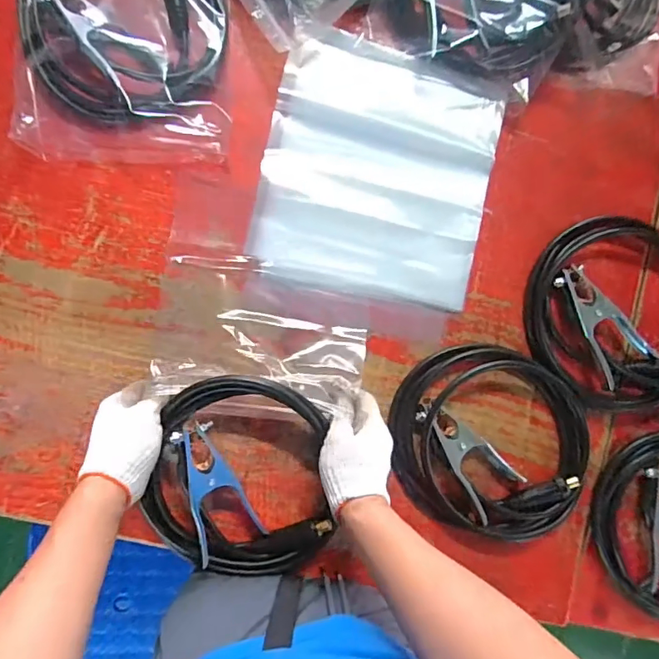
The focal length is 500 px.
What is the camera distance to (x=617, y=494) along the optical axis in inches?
25.50

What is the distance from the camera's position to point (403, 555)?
1.436 feet

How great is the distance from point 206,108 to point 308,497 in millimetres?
481

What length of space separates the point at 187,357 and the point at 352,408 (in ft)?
0.673

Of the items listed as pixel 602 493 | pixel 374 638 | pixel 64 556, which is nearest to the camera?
pixel 64 556

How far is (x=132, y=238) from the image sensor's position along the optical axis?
591 mm

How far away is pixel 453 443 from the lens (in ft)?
1.987

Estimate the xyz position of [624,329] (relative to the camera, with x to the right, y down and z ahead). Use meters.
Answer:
(0.376, -0.001, 0.632)

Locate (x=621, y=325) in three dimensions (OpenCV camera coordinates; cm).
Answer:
(37.2, -0.5, 63.0)

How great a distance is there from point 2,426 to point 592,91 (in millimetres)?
851

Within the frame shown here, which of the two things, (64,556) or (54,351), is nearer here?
(64,556)

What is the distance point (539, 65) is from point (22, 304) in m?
0.677

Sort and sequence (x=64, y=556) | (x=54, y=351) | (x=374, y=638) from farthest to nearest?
(x=54, y=351), (x=374, y=638), (x=64, y=556)

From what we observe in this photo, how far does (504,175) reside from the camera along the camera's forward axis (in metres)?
0.653

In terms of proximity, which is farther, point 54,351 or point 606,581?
point 606,581

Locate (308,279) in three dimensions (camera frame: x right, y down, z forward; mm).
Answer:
(-26, -63, 618)

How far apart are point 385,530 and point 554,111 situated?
575 mm

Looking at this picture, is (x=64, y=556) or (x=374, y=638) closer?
(x=64, y=556)

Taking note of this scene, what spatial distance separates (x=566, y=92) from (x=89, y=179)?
62.1cm

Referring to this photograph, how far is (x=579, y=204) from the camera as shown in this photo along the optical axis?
68.0cm

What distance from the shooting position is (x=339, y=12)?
0.605 metres

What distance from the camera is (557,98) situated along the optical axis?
66.1 cm

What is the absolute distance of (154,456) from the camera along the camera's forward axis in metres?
0.501
